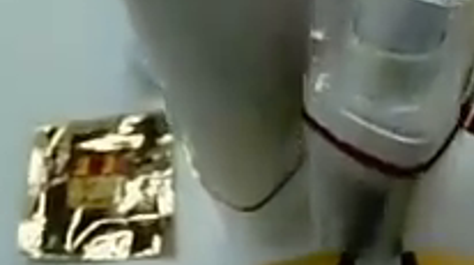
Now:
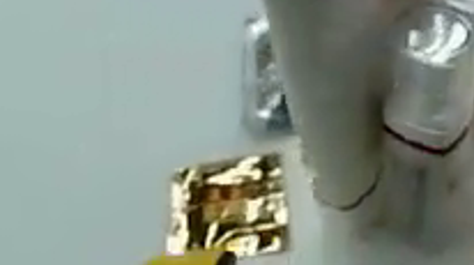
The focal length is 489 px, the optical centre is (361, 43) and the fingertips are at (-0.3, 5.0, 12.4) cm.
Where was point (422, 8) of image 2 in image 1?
out of view
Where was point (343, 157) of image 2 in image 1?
[236, 137]
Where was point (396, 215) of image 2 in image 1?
[323, 220]
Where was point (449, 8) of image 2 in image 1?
out of view
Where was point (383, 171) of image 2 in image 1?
[303, 162]
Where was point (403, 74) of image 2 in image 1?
[337, 19]
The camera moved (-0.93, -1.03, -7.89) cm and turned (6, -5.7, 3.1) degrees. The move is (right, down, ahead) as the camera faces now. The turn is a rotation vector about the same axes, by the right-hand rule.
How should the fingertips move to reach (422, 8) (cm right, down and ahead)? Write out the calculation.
In image 1: out of view, so can't triangulate
Depth ≈ 17.3 cm
Right of the camera = (x − centre x) × depth / focal length = (422 − 361) × 17.3 / 489 = 2.2 cm
Down from the camera = (y − centre y) × depth / focal length = (8 − 43) × 17.3 / 489 = -1.2 cm
Offset = (right, down, depth) − fingertips = (2.2, -1.2, 17.3) − (-0.3, 5.0, 12.4) = (2.5, -6.2, 4.9) cm
Would closing now pinch that exact spot? no
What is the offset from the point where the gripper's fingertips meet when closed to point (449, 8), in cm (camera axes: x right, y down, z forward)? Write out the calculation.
In image 1: out of view, so can't triangulate
Depth ≈ 16.9 cm
Right of the camera = (x − centre x) × depth / focal length = (449 − 361) × 16.9 / 489 = 3.0 cm
Down from the camera = (y − centre y) × depth / focal length = (8 − 43) × 16.9 / 489 = -1.2 cm
Offset = (right, down, depth) − fingertips = (3.0, -1.2, 16.9) − (-0.3, 5.0, 12.4) = (3.3, -6.2, 4.5) cm
Would closing now pinch that exact spot? no
